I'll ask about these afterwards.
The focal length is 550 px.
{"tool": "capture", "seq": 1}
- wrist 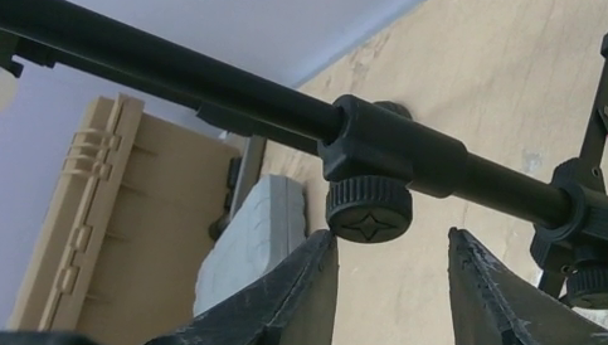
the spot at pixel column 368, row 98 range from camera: 510 millimetres
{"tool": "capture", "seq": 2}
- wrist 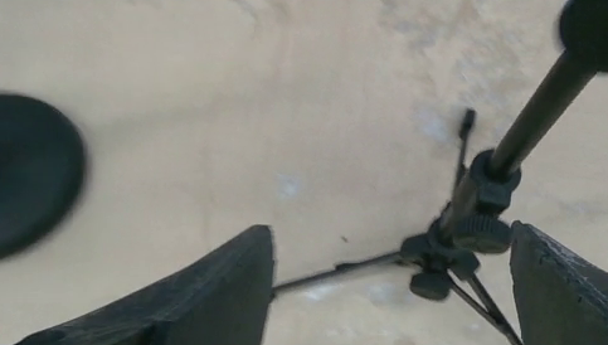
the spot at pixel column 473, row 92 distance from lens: 386 millimetres
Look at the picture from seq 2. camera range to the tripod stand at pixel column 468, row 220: 204 millimetres
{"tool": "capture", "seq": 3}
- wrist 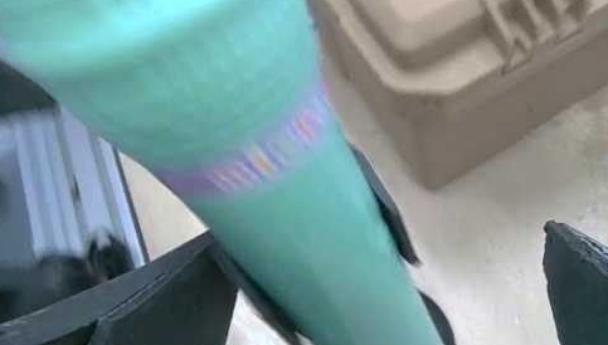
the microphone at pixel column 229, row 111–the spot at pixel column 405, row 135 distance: 331 millimetres
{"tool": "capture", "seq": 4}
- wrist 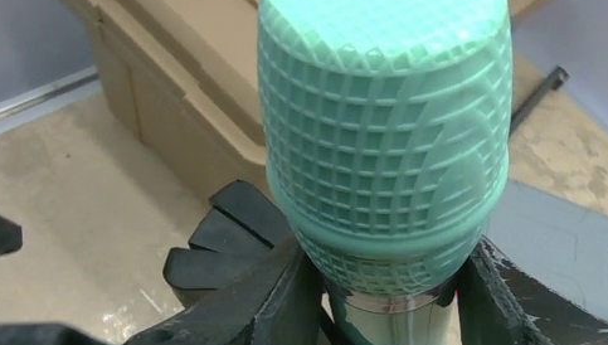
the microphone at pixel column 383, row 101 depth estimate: 74 millimetres
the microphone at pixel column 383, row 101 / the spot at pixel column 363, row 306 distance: 58 millimetres
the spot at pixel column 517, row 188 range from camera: 521 millimetres
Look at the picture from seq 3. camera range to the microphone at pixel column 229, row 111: 85 millimetres
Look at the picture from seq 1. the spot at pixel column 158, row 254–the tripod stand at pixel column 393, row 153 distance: 644 millimetres
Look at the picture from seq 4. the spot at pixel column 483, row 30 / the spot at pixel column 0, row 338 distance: 64 millimetres
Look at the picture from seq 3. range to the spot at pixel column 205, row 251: 124 millimetres
